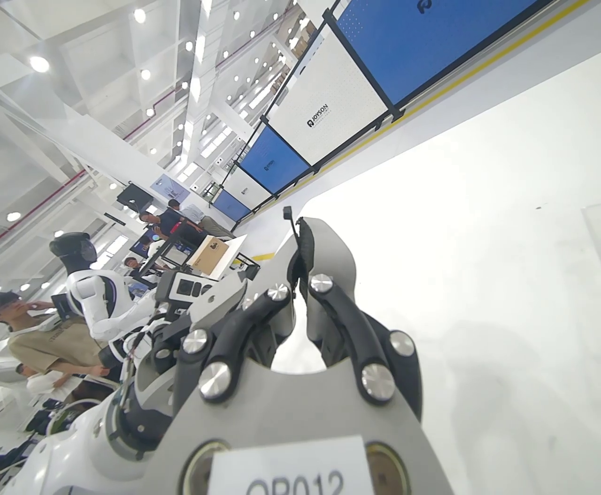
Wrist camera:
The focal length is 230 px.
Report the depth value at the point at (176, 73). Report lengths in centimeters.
The depth is 426.2cm.

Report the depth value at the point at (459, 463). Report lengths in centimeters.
The depth is 13.9cm.

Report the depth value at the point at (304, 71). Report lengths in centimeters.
The depth is 218.0cm.

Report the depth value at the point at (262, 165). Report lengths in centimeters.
The depth is 361.4cm.

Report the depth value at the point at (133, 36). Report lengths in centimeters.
The depth is 324.1cm.

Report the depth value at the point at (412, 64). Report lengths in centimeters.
The depth is 177.7cm.

